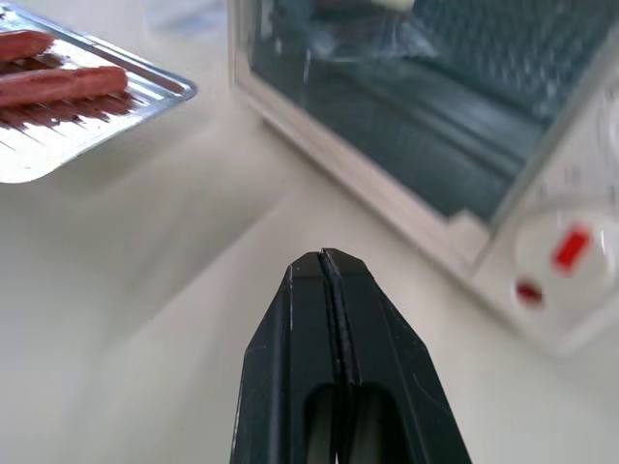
- true distance the point at (63, 105) to the point at (451, 256) (cm): 27.4
- camera-nearest of the point at (376, 383) and the point at (63, 105): point at (376, 383)
- distance camera to the point at (451, 256) (cm): 21.9
- the point at (114, 57) z distance from camera (cm): 33.2
- camera proximity the point at (574, 258) vs the point at (484, 244): point at (574, 258)
- the point at (114, 57) to the point at (574, 258) straight line (cm): 36.9
